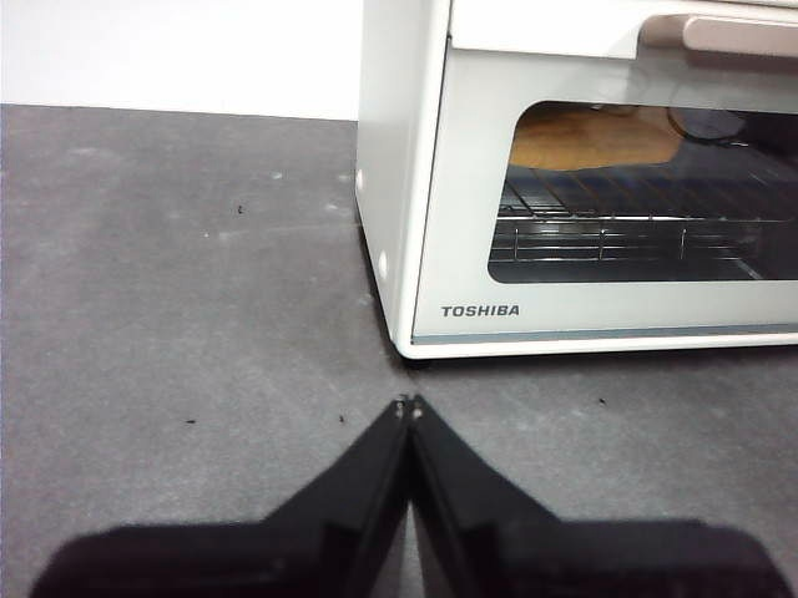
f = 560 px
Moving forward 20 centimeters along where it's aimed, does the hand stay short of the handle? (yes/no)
no

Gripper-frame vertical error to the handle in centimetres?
up by 8.9 centimeters

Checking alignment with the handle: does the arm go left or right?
right

